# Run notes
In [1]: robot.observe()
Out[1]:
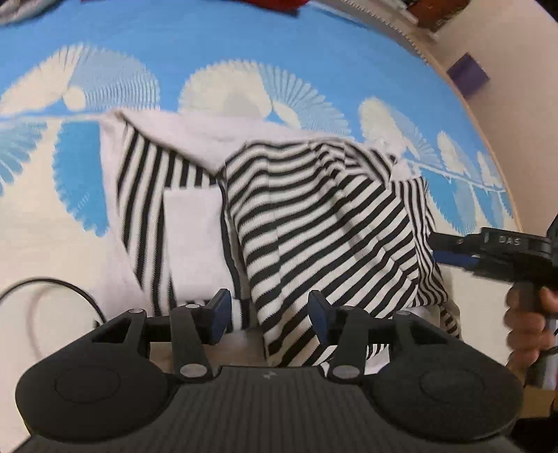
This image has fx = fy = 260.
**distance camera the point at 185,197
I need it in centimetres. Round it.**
The point at 185,197 has a depth from the camera of 24 centimetres.

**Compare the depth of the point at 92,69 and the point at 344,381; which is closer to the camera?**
In this photo, of the point at 92,69 and the point at 344,381, the one closer to the camera is the point at 344,381.

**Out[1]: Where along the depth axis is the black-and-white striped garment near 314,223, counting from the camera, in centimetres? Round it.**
The range from the camera to the black-and-white striped garment near 314,223 is 28 centimetres.

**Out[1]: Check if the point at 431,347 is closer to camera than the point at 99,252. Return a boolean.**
true

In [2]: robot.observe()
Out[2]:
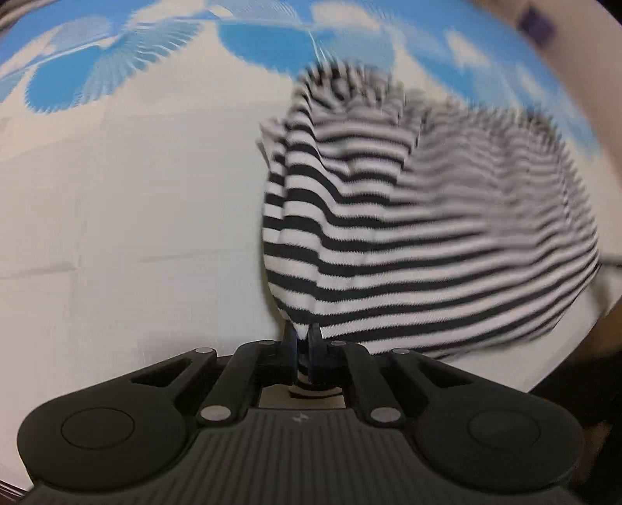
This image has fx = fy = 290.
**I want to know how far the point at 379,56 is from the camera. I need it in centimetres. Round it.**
The depth of the point at 379,56 is 32 centimetres.

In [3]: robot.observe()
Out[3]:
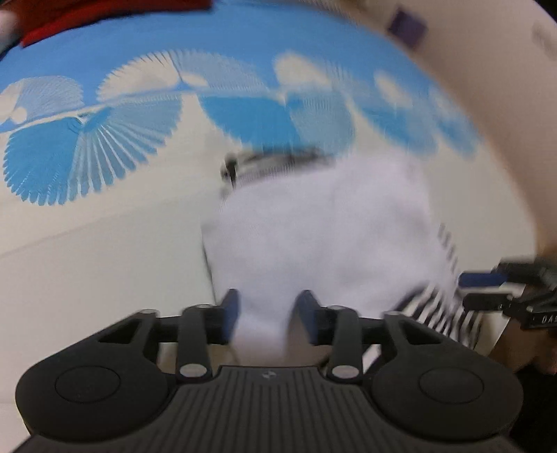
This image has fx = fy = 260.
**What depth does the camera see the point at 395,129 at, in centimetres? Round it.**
In camera coordinates, the point at 395,129 has a depth of 45 centimetres.

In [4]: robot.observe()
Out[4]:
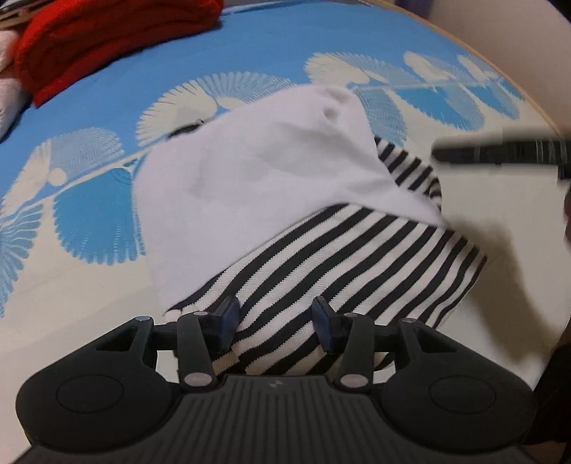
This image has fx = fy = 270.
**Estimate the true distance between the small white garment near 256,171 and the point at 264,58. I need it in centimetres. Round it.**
The Euclidean distance from the small white garment near 256,171 to the point at 264,58 measures 41 centimetres.

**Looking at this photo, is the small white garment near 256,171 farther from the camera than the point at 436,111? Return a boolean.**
false

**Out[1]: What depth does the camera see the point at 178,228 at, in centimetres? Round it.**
Seen from the camera, the point at 178,228 lies at a depth of 23 centimetres.

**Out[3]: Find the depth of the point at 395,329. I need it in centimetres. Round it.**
The point at 395,329 sits 8 centimetres from the camera.

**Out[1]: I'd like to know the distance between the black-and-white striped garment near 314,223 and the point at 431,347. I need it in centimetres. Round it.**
The straight-line distance between the black-and-white striped garment near 314,223 and the point at 431,347 is 22 centimetres.

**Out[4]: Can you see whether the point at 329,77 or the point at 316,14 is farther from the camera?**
Between the point at 329,77 and the point at 316,14, the one lying at greater depth is the point at 316,14.

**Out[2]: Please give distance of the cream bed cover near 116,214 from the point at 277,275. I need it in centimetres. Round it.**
The cream bed cover near 116,214 and the point at 277,275 are 13 centimetres apart.

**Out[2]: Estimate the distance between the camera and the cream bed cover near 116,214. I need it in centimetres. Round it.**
Along the camera's viewing axis, the cream bed cover near 116,214 is 18 centimetres out.

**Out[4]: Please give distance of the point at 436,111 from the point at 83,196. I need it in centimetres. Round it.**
A straight line from the point at 436,111 to the point at 83,196 would be 59 centimetres long.

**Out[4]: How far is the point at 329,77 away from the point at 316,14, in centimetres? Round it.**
The point at 329,77 and the point at 316,14 sit about 52 centimetres from each other.

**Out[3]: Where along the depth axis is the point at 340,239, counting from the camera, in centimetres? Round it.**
As far as I can tell, the point at 340,239 is 16 centimetres from the camera.

